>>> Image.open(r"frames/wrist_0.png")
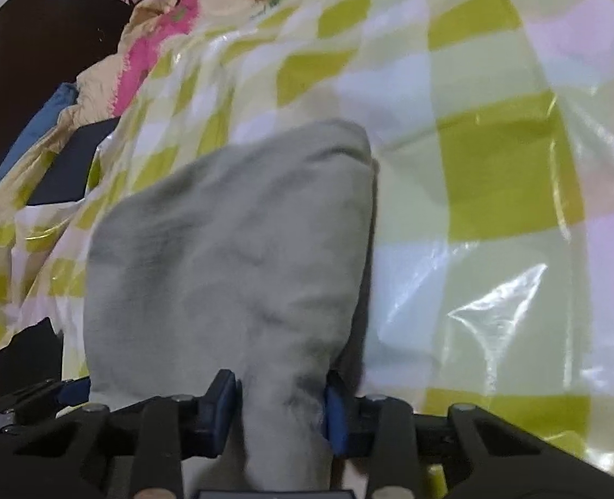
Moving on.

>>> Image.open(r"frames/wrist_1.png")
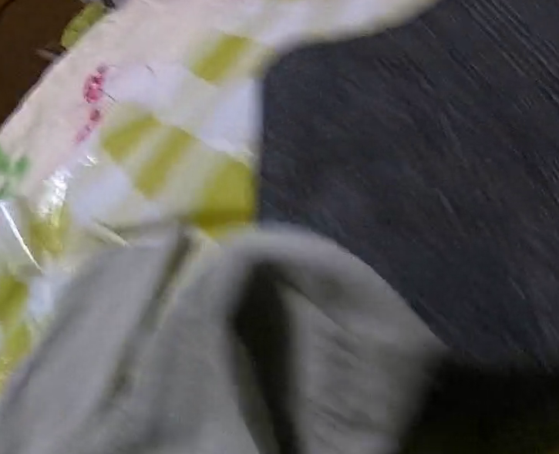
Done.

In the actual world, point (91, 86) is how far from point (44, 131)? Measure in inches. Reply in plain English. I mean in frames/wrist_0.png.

The vector from point (91, 86) to point (44, 131) has a length of 6.1 in.

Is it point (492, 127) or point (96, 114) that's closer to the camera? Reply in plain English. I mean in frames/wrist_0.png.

Depth-wise, of point (492, 127) and point (96, 114), the nearer is point (492, 127).

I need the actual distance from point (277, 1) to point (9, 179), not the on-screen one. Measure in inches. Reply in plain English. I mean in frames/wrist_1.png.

Point (277, 1) and point (9, 179) are 19.9 in apart.

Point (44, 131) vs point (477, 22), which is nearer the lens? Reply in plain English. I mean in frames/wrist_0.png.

Between point (44, 131) and point (477, 22), the one closer to the camera is point (477, 22).

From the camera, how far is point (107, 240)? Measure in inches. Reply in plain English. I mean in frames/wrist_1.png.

Seen from the camera, point (107, 240) lies at a depth of 15.3 in.

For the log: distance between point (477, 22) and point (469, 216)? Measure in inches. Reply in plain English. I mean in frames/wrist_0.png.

The distance from point (477, 22) to point (469, 216) is 4.9 in.

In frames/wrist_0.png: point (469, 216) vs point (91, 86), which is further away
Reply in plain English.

Of point (469, 216) and point (91, 86), the one with the larger depth is point (91, 86).

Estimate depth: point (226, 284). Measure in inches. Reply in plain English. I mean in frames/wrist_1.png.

The depth at point (226, 284) is 6.0 in.

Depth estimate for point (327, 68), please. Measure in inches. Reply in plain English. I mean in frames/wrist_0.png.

Relative to the camera, point (327, 68) sits at a depth of 9.5 in.

